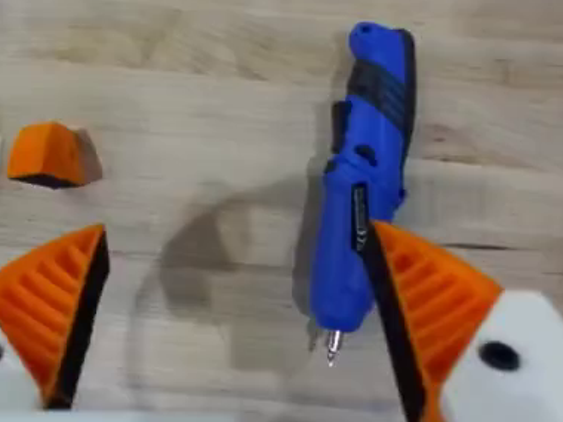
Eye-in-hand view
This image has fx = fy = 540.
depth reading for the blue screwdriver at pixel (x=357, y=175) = 35 centimetres
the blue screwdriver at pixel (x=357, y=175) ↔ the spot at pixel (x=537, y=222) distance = 15 centimetres
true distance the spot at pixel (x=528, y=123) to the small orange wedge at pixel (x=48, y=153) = 33 centimetres
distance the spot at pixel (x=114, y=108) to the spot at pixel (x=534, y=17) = 31 centimetres
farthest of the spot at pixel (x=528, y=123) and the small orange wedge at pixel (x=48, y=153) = the spot at pixel (x=528, y=123)
